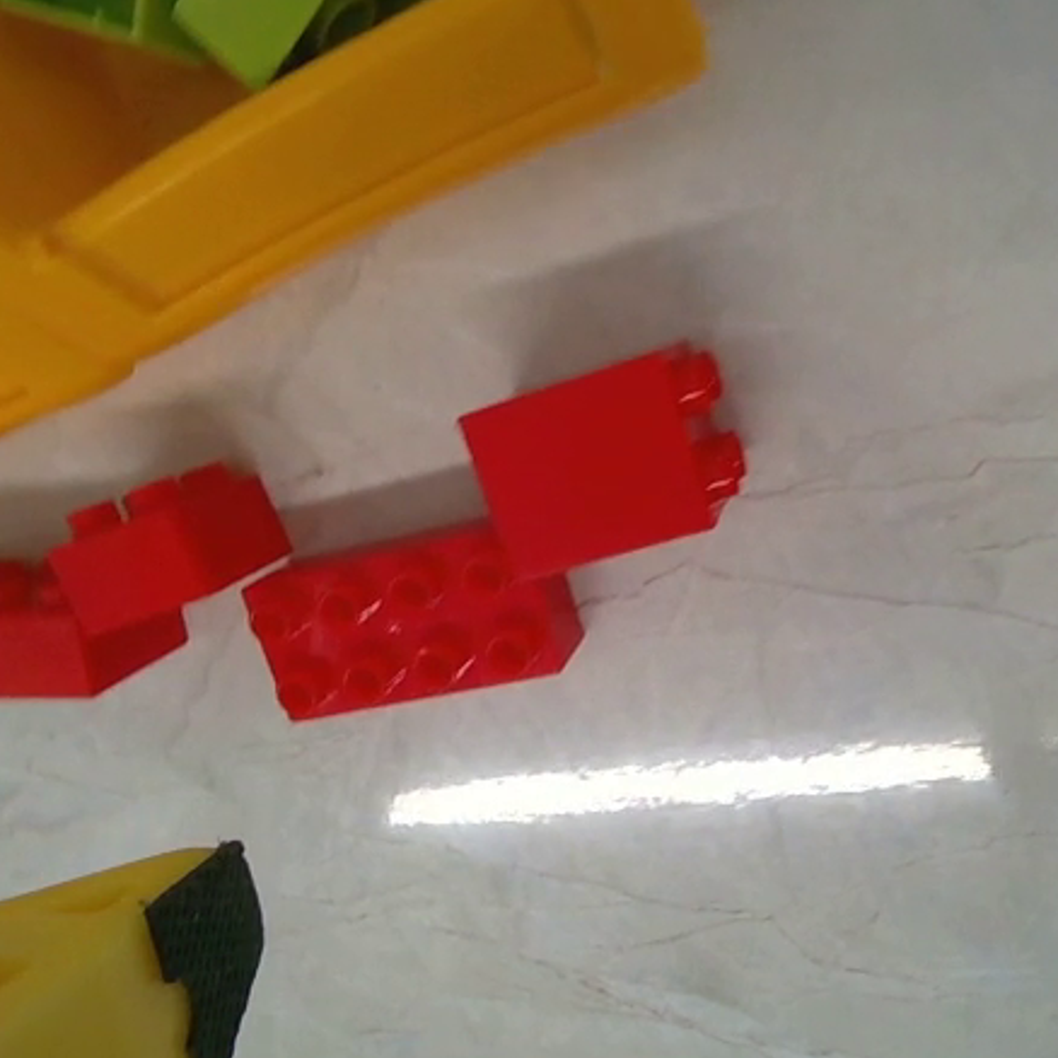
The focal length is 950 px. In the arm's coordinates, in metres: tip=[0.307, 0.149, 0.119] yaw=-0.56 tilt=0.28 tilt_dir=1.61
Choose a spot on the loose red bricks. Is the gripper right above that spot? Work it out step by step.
Loose red bricks: pixel (409, 619)
Where the gripper would land: (745, 588)
Gap right in the image ≈ -0.066 m
Gap up in the image ≈ -0.004 m
Image right, in the arm's axes = (cos(yaw), sin(yaw)) = (cos(-0.56), sin(-0.56)) = (0.847, -0.531)
Image up, in the arm's axes = (-sin(yaw), cos(yaw)) = (0.531, 0.847)
Move = gap right * image right + gap up * image up = -0.066 * (0.847, -0.531) + (-0.004) * (0.531, 0.847) = (-0.058, 0.032) m
New position = tip + move = (0.307, 0.149) + (-0.058, 0.032) = (0.249, 0.181) m
Length of the move = sqrt((-0.058)^2 + 0.032^2) = 0.066 m
Lined up (within 0.02 m)? 0.066 >= 0.02, so no
